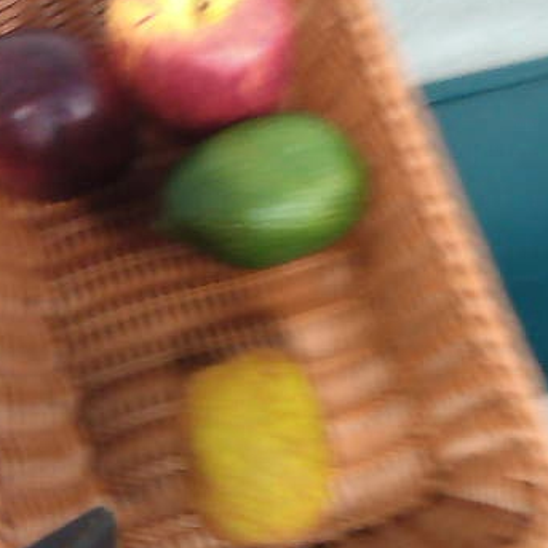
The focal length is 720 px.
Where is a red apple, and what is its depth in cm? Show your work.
Pixel: (203, 39)
Opposite edges: (111, 47), (293, 47)
Size in the image = 293 - 111 = 182 px
True size ~ 6.8 cm
Depth = focal length * true size / size in the image = 720 * 6.8 / 182 = 26.9 cm
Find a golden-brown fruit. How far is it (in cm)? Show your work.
Pixel: (259, 444)
Opposite edges: (244, 354), (275, 543)
Size in the image = sqrt((275 - 244)**2 + (543 - 354)**2) = 192 px
True size ~ 6.7 cm
Depth = focal length * true size / size in the image = 720 * 6.7 / 192 = 25.1 cm
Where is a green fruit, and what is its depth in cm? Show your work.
Pixel: (266, 189)
Opposite edges: (168, 230), (358, 155)
Size in the image = sqrt((358 - 168)**2 + (230 - 155)**2) = 204 px
True size ~ 8.0 cm
Depth = focal length * true size / size in the image = 720 * 8.0 / 204 = 28.2 cm
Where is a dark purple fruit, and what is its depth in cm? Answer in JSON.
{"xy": [50, 111], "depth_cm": 25.7}
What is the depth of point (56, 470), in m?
0.26
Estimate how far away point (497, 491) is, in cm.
27.6
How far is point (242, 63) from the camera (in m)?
0.27
